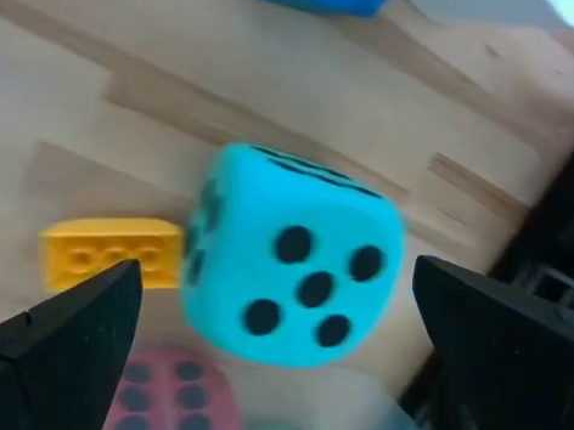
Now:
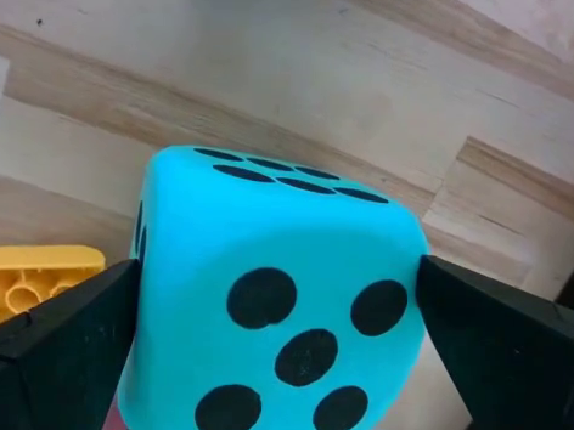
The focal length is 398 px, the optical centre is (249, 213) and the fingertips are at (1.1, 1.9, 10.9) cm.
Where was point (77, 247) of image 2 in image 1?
[153, 220]
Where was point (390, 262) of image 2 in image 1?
[376, 234]
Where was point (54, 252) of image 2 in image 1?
[136, 223]
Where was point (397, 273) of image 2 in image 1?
[379, 242]
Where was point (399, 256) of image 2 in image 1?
[383, 232]
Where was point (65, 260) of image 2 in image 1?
[146, 230]
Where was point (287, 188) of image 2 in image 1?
[316, 180]
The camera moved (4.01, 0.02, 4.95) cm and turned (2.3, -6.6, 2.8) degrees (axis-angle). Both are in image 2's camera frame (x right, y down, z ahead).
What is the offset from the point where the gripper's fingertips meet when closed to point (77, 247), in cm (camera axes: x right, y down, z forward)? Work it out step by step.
Match in image 1: (153, 220)
Lens distortion: small
Corrected for the turn = (153, 220) rotated by (-2.3, 6.6, -2.8) degrees = (201, 239)
Disparity in x = 201 - 77 = 124 px
Pixels from centre = 201 - 249 = -48 px
Depth = (focal length * move right - pixels from centre * move ahead) / disparity = (398 * 4.01 - (-48) * 4.95) / 124 = (1595.98 - (-237.6)) / 124 = 1833.58 / 124 = 14.8 cm
Right of the camera = (x - centre x) * depth / focal length = (77 - 249) * 14.8 / 398 = -6.4 cm
Down from the camera = (y - centre y) * depth / focal length = (247 - 213) * 14.8 / 398 = 1.3 cm
Offset = (right, down, depth) - fingertips = (-6.4, 1.3, 14.8) - (1.1, 1.9, 10.9) = (-7.5, -0.6, 3.9) cm
Would closing now pinch that exact spot? no
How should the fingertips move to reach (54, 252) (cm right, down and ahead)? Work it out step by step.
Match in image 1: (136, 223)
Lens distortion: small
Corrected for the turn = (136, 223) rotated by (-2.3, 6.6, -2.8) degrees = (185, 243)
Disparity in x = 185 - 54 = 131 px
Pixels from centre = 185 - 249 = -64 px
Depth = (focal length * move right - pixels from centre * move ahead) / disparity = (398 * 4.01 - (-64) * 4.95) / 131 = (1595.98 - (-316.8)) / 131 = 1912.78 / 131 = 14.6 cm
Right of the camera = (x - centre x) * depth / focal length = (54 - 249) * 14.6 / 398 = -7.2 cm
Down from the camera = (y - centre y) * depth / focal length = (252 - 213) * 14.6 / 398 = 1.4 cm
Offset = (right, down, depth) - fingertips = (-7.2, 1.4, 14.6) - (1.1, 1.9, 10.9) = (-8.3, -0.5, 3.7) cm
Would closing now pinch that exact spot? no
